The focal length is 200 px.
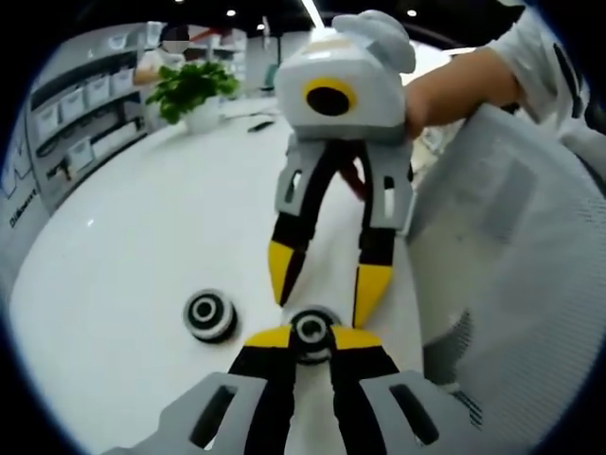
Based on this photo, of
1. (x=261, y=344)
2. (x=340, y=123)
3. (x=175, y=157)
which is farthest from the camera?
(x=175, y=157)

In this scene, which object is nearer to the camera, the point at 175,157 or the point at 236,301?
the point at 236,301

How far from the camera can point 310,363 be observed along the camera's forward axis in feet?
0.381

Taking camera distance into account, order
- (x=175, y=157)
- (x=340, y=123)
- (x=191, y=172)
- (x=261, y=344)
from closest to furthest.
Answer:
(x=261, y=344), (x=340, y=123), (x=191, y=172), (x=175, y=157)

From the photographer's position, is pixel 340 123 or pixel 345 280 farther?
pixel 345 280

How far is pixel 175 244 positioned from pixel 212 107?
642mm

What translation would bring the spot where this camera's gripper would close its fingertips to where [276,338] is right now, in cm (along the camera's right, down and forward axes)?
(-2.1, -0.3, -2.2)

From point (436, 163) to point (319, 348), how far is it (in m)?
0.239

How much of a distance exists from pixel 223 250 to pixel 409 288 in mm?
187

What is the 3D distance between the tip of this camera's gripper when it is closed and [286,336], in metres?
0.023

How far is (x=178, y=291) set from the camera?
0.156 m

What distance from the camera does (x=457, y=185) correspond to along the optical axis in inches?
7.05

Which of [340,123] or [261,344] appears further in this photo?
[340,123]

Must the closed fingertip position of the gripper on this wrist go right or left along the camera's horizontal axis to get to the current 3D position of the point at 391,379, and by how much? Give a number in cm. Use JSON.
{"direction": "right", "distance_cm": 2.4}

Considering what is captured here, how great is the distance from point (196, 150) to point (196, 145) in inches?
2.20

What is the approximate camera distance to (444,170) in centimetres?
19.4

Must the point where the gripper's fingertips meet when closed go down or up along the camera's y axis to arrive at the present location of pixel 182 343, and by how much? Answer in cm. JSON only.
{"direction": "down", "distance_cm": 3.1}

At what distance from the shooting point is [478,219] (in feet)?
0.494

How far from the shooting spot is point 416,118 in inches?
5.11

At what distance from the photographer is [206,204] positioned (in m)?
0.256

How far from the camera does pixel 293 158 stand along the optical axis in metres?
0.144

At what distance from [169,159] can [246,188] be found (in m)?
0.336

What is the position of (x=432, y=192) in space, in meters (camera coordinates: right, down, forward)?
(0.151, -0.049, 0.212)

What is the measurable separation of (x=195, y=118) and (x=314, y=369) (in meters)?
0.795

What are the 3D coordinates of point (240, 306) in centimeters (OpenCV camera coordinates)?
(-5.7, 6.1, 15.1)

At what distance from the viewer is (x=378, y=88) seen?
0.074 m

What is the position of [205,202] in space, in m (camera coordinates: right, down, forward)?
(-0.149, -0.044, 0.261)
